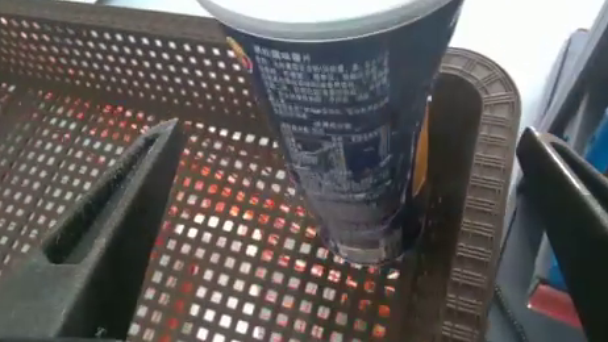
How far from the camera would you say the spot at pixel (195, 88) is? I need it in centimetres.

30.1 cm

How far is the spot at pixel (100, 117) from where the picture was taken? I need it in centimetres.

34.8 cm

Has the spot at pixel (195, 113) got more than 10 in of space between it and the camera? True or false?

True

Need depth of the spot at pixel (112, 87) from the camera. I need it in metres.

0.336 m

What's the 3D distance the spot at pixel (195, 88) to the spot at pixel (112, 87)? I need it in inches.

3.2 in

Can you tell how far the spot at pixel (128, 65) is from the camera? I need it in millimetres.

308 mm

